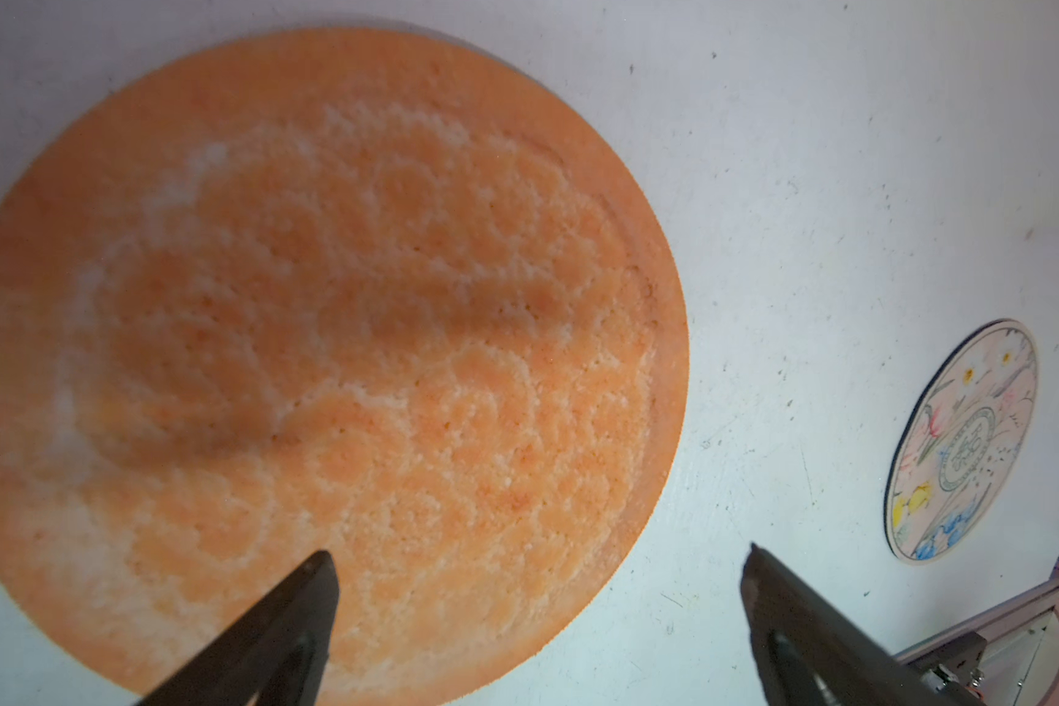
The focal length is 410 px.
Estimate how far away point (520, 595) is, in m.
0.167
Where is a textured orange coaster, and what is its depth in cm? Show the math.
Pixel: (314, 330)
Edges: (53, 145), (551, 638)
Size in the image = √((551 - 53)² + (638 - 145)²) = 701 px
Physical size ≈ 21.5 cm
Depth = focal length · physical size / size in the image = 410 · 21.5 / 701 = 12.6 cm
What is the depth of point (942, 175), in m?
0.215
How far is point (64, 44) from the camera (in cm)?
8.8
